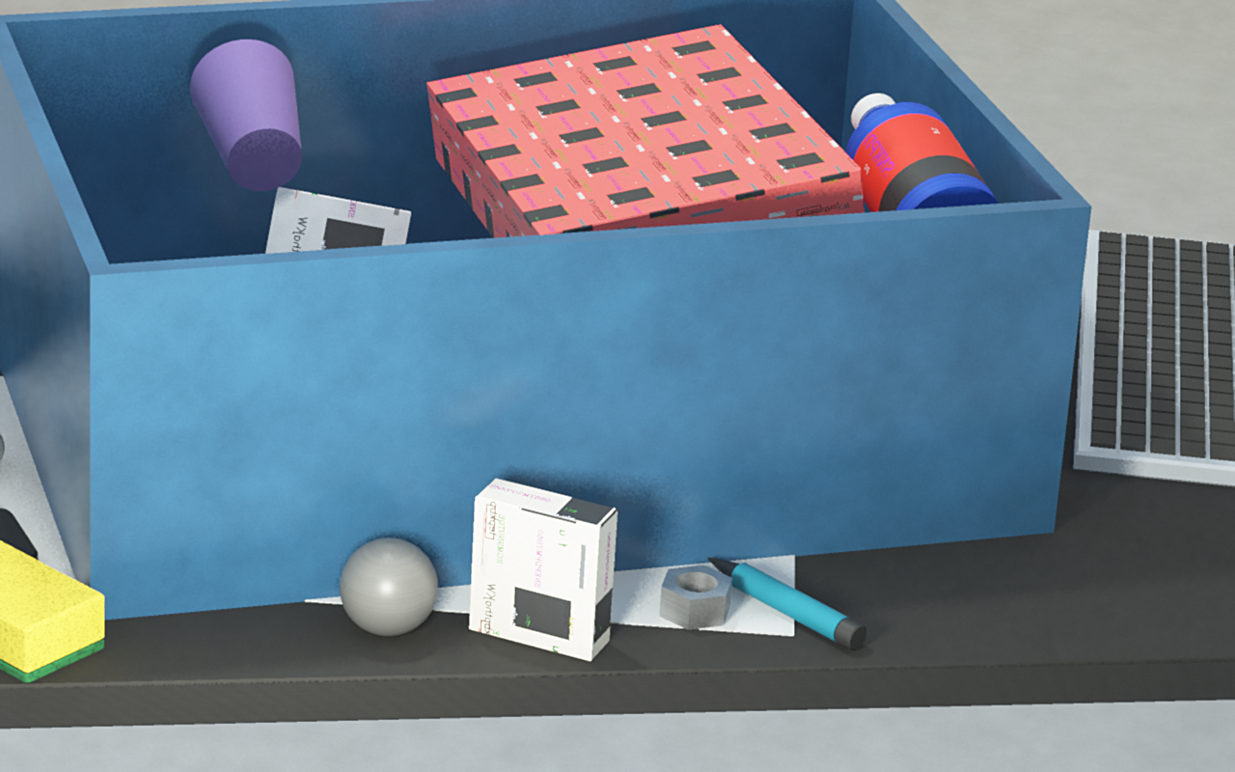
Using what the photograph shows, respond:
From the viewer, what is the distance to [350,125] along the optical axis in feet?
8.939

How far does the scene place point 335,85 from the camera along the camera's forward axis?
2.709m

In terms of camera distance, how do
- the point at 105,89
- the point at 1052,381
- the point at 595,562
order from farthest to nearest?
the point at 105,89 > the point at 1052,381 > the point at 595,562

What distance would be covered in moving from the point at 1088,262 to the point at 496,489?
670 mm

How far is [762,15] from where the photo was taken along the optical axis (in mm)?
2776

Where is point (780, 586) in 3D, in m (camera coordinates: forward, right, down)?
(2.436, 0.096, 0.118)

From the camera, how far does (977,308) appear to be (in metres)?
2.465

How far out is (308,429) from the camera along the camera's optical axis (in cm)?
237.2

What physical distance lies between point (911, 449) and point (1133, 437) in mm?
209

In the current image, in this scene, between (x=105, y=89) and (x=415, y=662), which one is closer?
(x=415, y=662)

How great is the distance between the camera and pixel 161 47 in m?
2.662

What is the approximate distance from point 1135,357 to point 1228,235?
218.3cm

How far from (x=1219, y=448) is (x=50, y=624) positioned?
0.775 metres

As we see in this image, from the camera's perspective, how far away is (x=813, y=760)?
148.09 inches

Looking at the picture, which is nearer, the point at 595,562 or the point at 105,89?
the point at 595,562

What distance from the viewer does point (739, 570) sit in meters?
2.453

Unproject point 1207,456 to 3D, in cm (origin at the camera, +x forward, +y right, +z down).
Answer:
(262.7, 37.5, 4.5)
